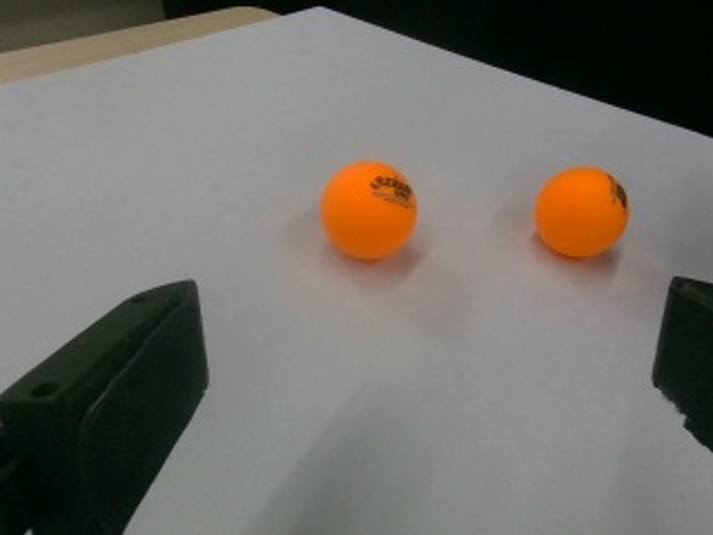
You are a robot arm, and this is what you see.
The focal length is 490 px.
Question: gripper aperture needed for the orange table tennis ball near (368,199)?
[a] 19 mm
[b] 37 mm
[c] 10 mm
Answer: b

